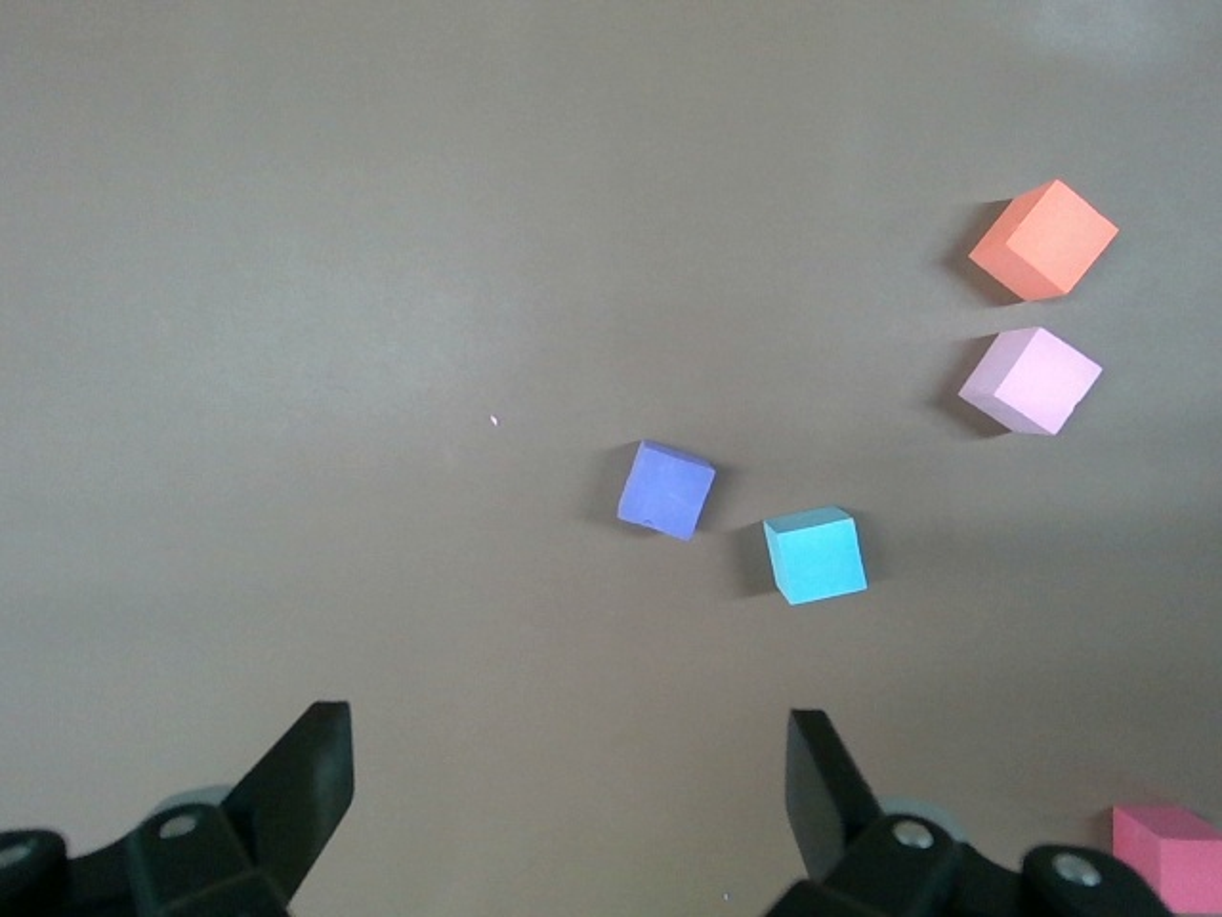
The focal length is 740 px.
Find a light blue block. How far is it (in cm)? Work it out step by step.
Location: (812, 545)
Opposite edges: (806, 510), (824, 598)
Apparent span = sqrt((824 - 806)^2 + (598 - 510)^2) = 90 px
Physical span ≈ 7.3 cm
Distance from the camera = focal length * physical span / apparent span = 740 * 7.3 / 90 = 60.0 cm
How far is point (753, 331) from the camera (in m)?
0.618
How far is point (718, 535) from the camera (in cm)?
63.7
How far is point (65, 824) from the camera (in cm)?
66.3
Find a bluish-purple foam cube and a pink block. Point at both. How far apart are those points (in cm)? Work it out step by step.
Bluish-purple foam cube: at (669, 486), depth ≈ 57.3 cm
Pink block: at (1028, 383), depth ≈ 55.3 cm
Gap across the image ≈ 28.0 cm
Depth gap = 57.3 - 55.3 = 2.0 cm
Distance = sqrt(gap across the image^2 + depth gap^2) = sqrt(28.0^2 + 2.0^2) = 28.1 cm
